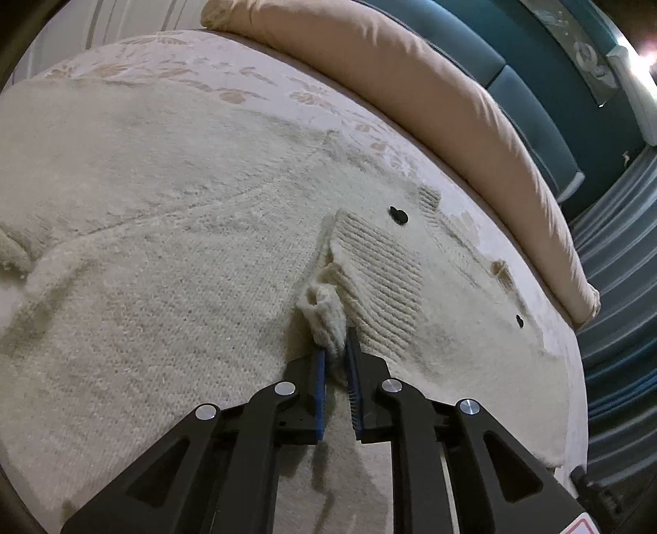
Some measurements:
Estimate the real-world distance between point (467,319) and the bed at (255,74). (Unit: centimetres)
37.0

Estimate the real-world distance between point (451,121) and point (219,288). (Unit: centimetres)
51.1

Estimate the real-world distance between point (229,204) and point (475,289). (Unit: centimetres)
23.5

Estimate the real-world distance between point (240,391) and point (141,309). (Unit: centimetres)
5.3

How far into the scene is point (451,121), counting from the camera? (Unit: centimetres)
39.3

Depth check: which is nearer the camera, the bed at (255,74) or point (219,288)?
point (219,288)

